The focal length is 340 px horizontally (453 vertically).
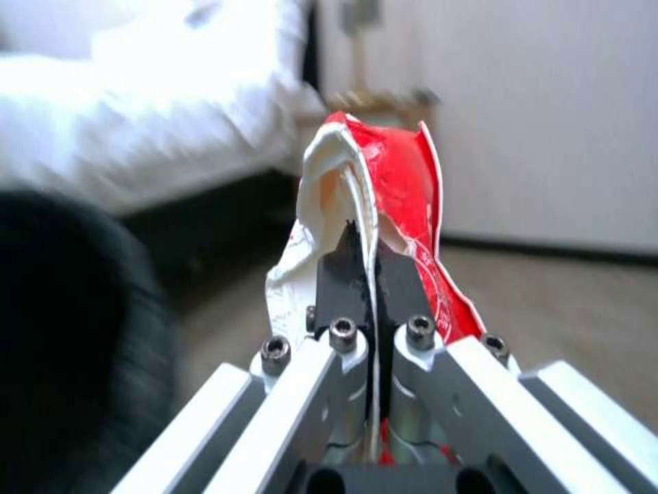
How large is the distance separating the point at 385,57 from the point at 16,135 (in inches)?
47.50

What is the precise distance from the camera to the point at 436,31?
1.249 meters

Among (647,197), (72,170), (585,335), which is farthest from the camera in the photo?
(647,197)

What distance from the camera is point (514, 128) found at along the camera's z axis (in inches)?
45.84

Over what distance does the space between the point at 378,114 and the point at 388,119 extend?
39mm

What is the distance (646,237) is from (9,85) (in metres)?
1.597

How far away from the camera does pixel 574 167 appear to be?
1088 millimetres

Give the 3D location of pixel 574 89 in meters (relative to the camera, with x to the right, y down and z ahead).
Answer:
(0.782, -0.380, 1.054)

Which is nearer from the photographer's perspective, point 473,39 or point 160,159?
point 160,159

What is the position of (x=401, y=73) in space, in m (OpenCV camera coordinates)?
(0.291, -0.534, 1.348)

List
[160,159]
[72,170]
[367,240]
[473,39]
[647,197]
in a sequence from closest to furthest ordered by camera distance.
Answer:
[367,240]
[72,170]
[160,159]
[647,197]
[473,39]

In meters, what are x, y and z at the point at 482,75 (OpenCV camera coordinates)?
(0.549, -0.468, 1.191)

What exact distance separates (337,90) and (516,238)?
0.861 m

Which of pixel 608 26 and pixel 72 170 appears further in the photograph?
pixel 608 26

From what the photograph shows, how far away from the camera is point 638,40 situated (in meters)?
0.957

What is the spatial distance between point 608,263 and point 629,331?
30.9 centimetres

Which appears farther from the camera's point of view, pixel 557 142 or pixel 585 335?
pixel 557 142

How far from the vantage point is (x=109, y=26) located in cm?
152.3

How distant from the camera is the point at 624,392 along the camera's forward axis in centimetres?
70.9

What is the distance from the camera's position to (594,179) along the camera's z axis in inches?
41.95

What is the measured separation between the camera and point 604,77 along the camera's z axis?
3.313 ft

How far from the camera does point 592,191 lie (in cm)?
107.4
